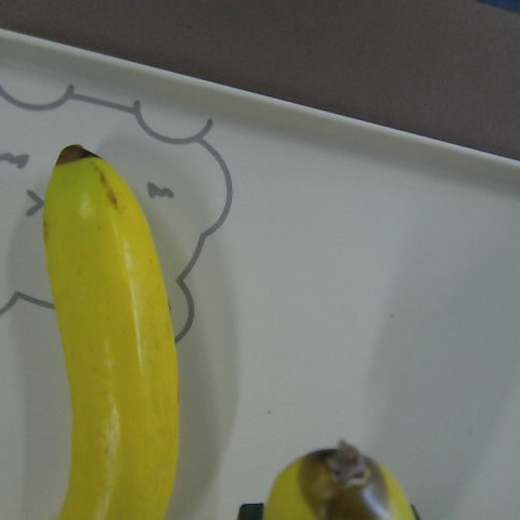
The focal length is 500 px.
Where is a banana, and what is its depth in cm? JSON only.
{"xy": [103, 265], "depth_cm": 17.2}
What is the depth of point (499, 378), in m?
0.226
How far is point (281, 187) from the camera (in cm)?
20.9
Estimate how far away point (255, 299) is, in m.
0.211
